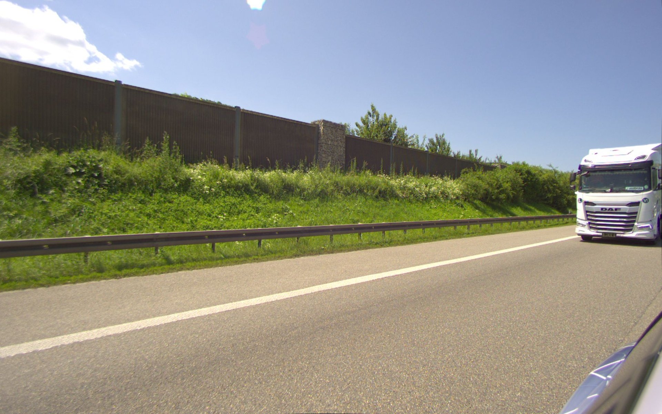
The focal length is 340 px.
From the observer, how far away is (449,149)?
1344 inches

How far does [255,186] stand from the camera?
14363mm

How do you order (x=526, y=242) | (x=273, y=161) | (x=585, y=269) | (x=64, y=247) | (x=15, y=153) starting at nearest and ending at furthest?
1. (x=64, y=247)
2. (x=585, y=269)
3. (x=15, y=153)
4. (x=526, y=242)
5. (x=273, y=161)

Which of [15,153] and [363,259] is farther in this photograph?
[15,153]

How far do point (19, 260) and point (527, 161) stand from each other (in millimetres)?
38817

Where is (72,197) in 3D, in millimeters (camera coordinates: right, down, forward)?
(-7375, -143, 9957)

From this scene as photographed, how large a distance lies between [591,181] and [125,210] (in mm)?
18556

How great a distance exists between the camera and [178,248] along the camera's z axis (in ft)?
31.3

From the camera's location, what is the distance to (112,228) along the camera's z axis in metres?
9.79

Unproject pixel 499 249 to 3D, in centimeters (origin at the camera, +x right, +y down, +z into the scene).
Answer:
(561, 144, 1112)

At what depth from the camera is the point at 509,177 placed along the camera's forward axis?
30.9m

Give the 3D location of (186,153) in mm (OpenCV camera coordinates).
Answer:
(-6094, -2056, 14823)

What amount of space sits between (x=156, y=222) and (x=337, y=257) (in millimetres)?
5794

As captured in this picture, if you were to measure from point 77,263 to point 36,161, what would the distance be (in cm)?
541

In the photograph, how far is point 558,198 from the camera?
1464 inches

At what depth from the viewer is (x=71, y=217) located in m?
9.49

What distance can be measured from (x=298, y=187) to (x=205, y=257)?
312 inches

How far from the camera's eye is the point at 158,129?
14.1 metres

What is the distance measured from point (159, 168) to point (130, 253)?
5.36 m

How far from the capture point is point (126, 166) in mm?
11370

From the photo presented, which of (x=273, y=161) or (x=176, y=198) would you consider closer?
(x=176, y=198)

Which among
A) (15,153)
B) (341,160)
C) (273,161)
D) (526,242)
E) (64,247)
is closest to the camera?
(64,247)
